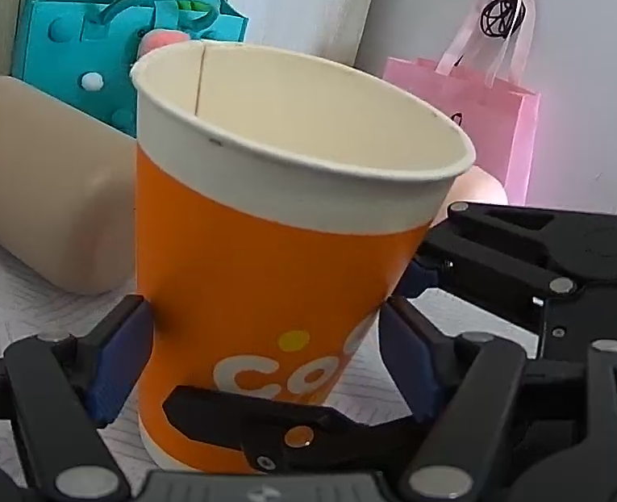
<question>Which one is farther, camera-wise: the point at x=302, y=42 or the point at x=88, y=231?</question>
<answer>the point at x=302, y=42</answer>
